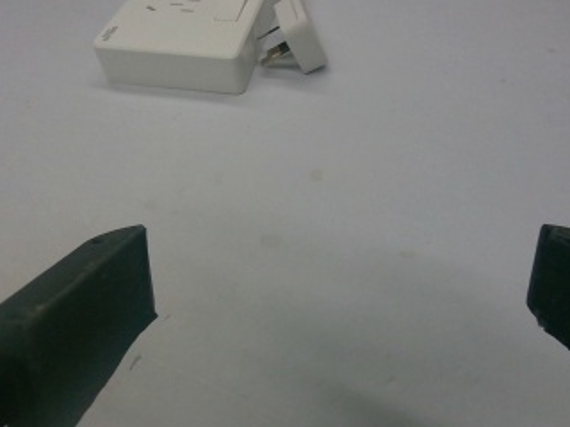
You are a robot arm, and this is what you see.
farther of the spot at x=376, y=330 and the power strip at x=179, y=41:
power strip at x=179, y=41
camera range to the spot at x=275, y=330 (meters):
0.15
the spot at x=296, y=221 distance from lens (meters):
0.17
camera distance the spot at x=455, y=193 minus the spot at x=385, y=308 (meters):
0.03
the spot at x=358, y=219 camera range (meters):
0.17
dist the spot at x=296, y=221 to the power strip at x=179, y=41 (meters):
0.13
